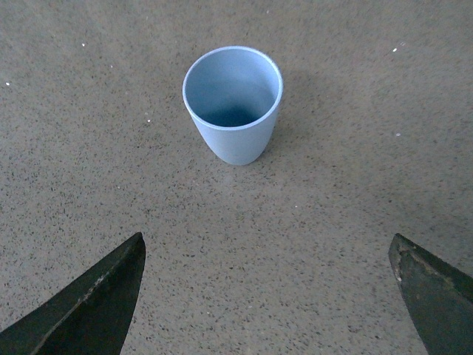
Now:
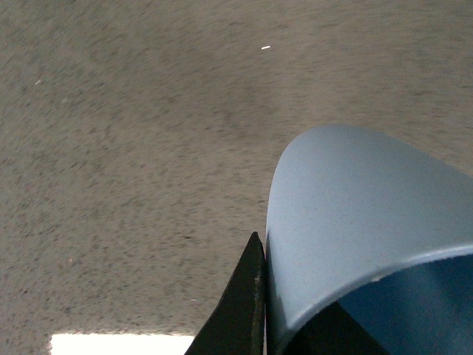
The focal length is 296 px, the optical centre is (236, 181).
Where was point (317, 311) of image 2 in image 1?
on the gripper
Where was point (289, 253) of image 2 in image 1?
moved
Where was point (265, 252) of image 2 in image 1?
on the gripper
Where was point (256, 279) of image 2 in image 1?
on the gripper
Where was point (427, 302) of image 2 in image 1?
out of view
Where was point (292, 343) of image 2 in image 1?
on the gripper
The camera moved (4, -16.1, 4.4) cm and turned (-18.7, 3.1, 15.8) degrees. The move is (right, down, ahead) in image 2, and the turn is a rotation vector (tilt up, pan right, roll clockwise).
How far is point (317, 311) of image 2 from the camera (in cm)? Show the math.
Match in image 1: it moves with the camera, so can't triangulate
Depth by eye ≈ 5.9 cm
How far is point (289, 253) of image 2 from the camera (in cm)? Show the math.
Match in image 1: it moved, so can't triangulate
Depth by eye ≈ 7.5 cm
